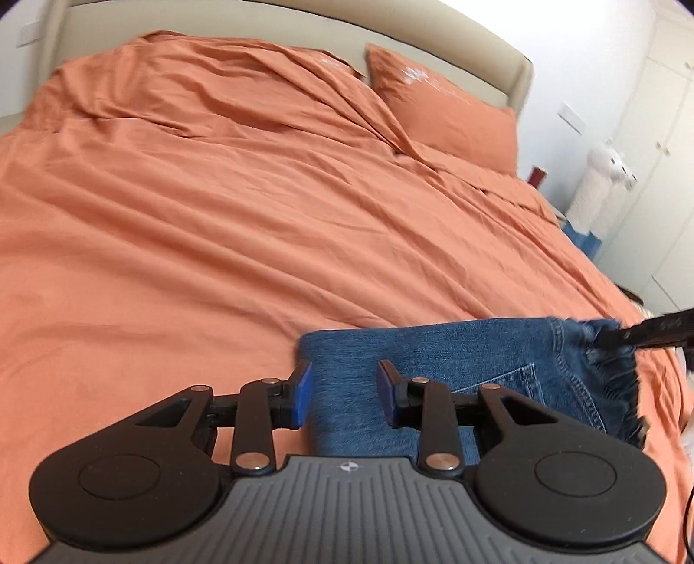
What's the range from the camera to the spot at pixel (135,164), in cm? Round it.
Depth: 34 cm.
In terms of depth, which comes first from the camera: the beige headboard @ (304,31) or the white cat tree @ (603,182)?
The nearer one is the beige headboard.
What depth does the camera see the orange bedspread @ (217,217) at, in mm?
Estimated at 324 mm.
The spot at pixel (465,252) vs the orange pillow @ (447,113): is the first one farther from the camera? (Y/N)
N.
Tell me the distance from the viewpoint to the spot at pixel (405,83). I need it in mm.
The camera is 844 mm from the spot at pixel (405,83).
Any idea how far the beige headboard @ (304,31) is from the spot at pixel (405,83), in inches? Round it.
approx 15 in
